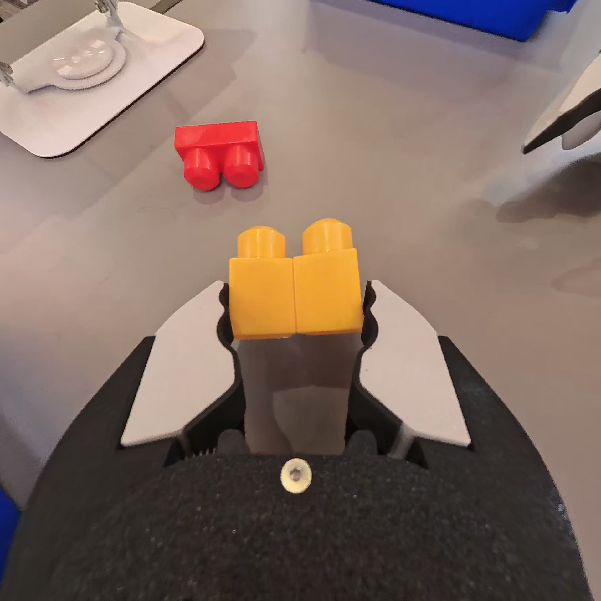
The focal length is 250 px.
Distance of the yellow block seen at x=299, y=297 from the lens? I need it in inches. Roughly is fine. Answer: 5
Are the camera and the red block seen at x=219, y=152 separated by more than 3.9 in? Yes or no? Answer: Yes
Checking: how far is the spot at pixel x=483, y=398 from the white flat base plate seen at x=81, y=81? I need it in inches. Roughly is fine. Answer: 17
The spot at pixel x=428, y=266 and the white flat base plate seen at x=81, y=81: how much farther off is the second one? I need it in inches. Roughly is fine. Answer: 3
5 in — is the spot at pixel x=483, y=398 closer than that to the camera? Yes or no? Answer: Yes
